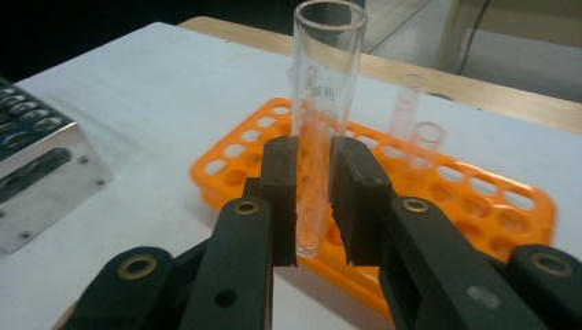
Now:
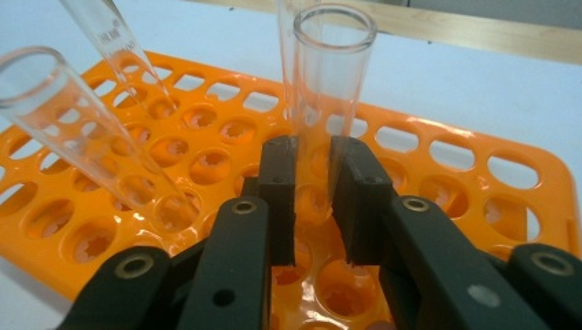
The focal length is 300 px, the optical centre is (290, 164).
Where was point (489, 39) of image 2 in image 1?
[529, 109]
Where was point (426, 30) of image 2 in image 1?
[478, 98]
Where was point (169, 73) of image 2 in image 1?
hidden
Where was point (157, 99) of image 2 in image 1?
hidden
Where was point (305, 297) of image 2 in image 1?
hidden
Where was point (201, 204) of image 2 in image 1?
hidden
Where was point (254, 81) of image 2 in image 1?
[362, 128]
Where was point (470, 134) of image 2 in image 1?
[496, 175]
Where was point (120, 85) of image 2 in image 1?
[278, 120]
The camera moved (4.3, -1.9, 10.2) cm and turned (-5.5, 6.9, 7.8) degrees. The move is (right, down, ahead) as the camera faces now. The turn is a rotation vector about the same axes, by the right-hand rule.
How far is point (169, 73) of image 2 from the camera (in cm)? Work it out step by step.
Same point in image 1: hidden, so can't triangulate
Estimated depth ~ 17.0 cm
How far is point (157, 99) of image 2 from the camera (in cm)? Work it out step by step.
Same point in image 1: hidden, so can't triangulate
Estimated depth ~ 15.0 cm
